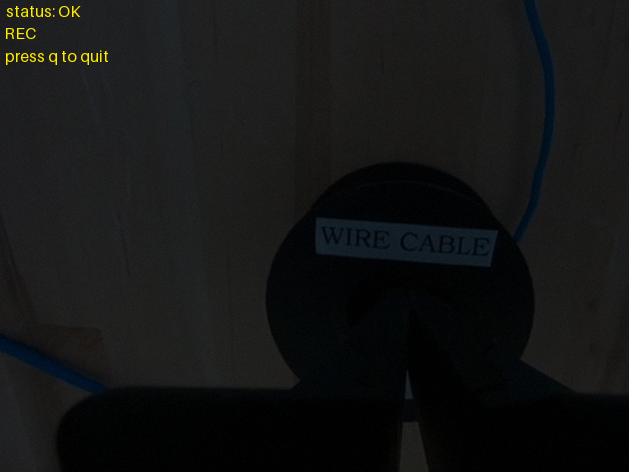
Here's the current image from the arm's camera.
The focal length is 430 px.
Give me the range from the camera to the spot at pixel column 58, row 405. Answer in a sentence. That's 0.180 m.
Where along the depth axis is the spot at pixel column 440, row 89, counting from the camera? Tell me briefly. 0.119 m, roughly.
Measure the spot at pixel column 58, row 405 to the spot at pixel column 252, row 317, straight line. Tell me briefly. About 0.094 m apart.
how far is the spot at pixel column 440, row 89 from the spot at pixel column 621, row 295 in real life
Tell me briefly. Close to 0.088 m.
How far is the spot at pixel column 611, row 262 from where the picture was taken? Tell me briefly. About 0.124 m from the camera.
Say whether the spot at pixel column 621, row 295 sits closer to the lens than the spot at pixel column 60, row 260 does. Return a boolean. true
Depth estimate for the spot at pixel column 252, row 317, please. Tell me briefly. Close to 0.152 m.
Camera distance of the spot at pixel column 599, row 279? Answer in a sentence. It's roughly 0.126 m from the lens.
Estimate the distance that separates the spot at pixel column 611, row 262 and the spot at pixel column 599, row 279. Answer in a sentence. I'd say 0.006 m.
